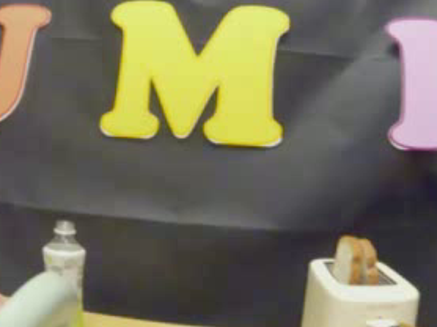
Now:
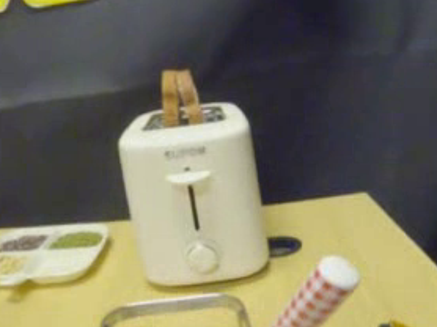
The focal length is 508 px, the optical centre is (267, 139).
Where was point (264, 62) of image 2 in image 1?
[388, 224]
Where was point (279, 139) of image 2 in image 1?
hidden
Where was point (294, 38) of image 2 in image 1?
[418, 206]
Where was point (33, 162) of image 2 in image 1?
[185, 271]
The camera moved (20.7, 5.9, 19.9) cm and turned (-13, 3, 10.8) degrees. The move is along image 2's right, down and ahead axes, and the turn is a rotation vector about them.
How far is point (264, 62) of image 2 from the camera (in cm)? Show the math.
Same point in image 1: (388, 224)
Lens distortion: too large to triangulate
Depth by eye ≈ 78.2 cm
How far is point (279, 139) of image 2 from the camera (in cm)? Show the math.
Same point in image 1: hidden, so can't triangulate
Depth by eye ≈ 79.9 cm
